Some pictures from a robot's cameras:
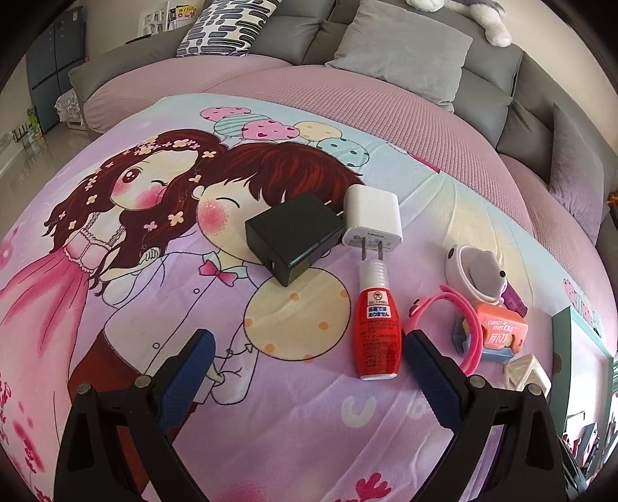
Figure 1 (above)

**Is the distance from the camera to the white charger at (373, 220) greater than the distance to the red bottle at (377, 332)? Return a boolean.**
true

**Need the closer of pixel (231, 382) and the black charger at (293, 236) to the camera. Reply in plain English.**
Pixel (231, 382) sits closer.

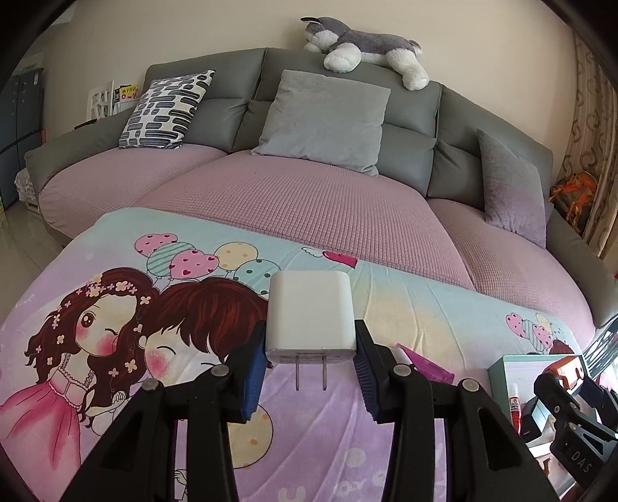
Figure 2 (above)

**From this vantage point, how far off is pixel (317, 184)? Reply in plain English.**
The camera is 21.3in from pixel (317, 184).

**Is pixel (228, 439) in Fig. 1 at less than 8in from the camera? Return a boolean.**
true

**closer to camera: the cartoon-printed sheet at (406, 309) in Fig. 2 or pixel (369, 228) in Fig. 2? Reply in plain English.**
It looks like the cartoon-printed sheet at (406, 309) in Fig. 2 is nearer.

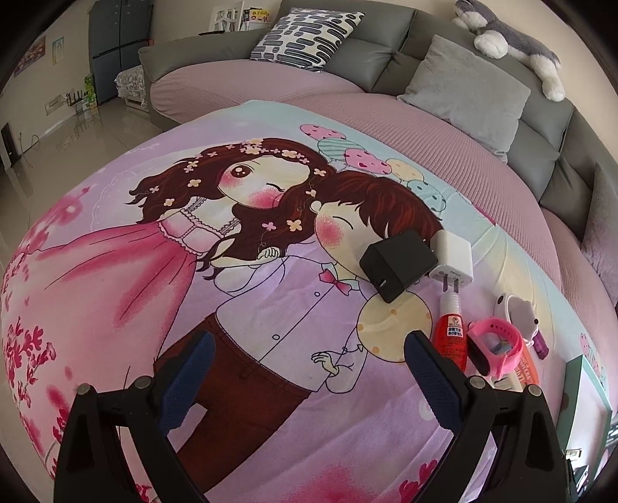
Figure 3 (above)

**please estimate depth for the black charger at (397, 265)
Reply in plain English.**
It's 6.4in away.

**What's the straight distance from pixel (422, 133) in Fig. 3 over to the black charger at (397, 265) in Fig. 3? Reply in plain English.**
Straight line: 16.9in.

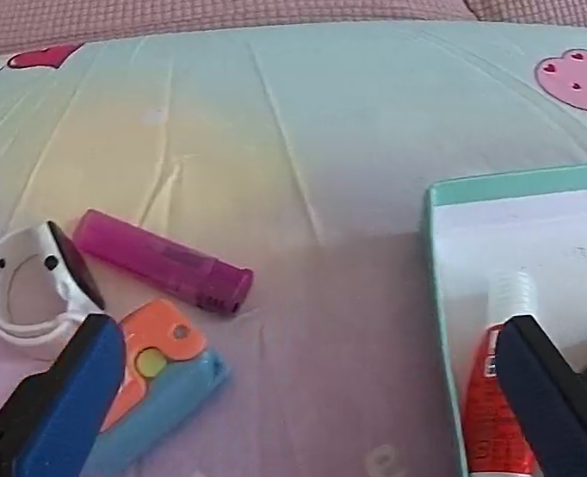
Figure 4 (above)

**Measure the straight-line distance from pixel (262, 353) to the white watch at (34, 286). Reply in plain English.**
4.1in

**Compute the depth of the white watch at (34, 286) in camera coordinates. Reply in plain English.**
The white watch at (34, 286) sits about 8.2in away.

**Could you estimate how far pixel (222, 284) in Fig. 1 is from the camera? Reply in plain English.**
Roughly 5.6in.

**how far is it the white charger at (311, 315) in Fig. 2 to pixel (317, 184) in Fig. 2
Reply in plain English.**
About 19.2in.

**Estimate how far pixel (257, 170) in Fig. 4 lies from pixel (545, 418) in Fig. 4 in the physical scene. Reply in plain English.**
Best guess: 6.8in.

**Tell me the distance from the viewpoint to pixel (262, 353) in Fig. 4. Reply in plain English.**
Somewhere near 7.5in.

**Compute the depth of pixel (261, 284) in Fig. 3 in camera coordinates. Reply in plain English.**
The depth is 6.5in.

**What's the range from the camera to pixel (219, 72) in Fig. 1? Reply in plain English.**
17.6in or so.

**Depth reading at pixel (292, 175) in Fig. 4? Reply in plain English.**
Around 9.1in.

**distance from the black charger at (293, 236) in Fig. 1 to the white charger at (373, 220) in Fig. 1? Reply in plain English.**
It comes to 2.3in.

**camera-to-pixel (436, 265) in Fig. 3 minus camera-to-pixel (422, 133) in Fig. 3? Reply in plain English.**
I'd say -9.3in.

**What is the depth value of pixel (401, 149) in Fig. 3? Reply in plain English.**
Looks like 14.0in.

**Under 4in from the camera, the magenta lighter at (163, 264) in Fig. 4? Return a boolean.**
false

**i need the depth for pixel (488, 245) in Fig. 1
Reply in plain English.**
7.9in.

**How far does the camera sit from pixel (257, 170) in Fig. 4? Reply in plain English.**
Somewhere near 9.2in.

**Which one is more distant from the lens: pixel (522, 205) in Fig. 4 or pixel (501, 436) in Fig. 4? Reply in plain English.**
Probably pixel (522, 205) in Fig. 4.

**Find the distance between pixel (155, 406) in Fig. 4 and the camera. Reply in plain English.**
Approximately 6.5in.

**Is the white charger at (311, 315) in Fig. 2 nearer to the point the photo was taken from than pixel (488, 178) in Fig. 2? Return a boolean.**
true

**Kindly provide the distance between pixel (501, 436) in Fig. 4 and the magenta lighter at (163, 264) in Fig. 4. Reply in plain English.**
About 5.4in apart.

